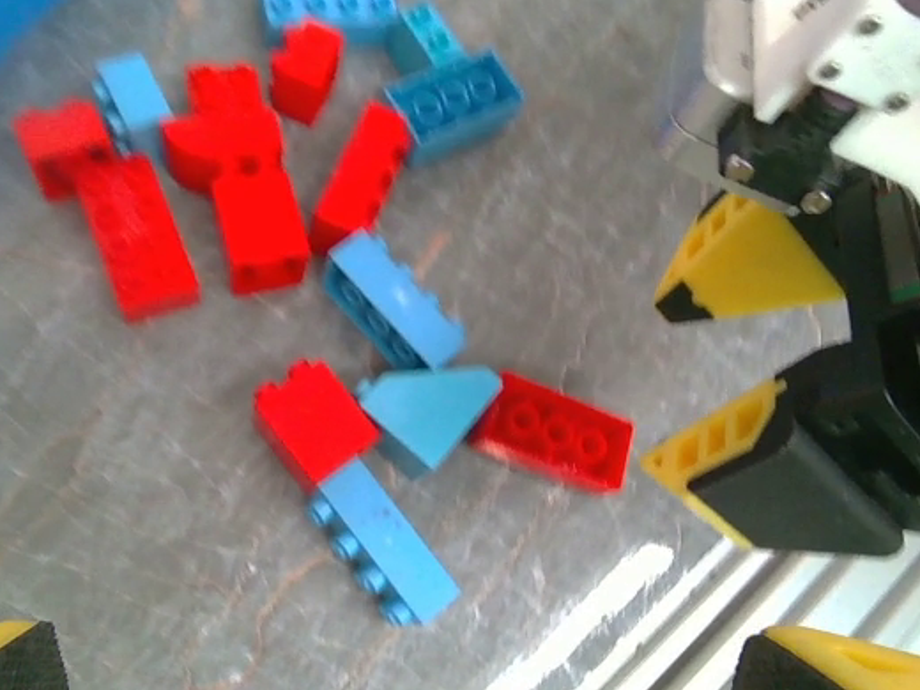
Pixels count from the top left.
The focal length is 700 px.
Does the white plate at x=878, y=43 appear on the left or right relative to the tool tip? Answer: Right
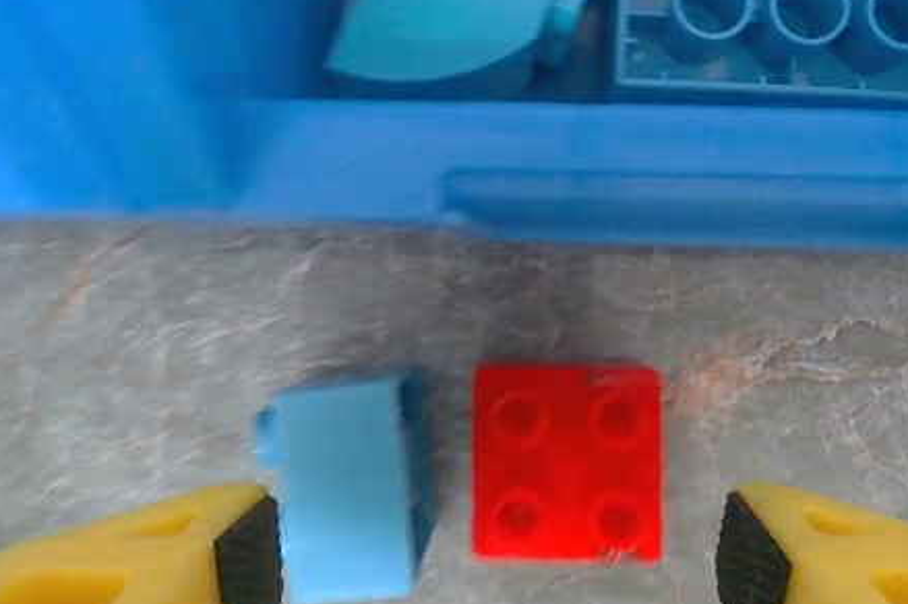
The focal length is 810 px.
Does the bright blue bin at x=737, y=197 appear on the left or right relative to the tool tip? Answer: Right
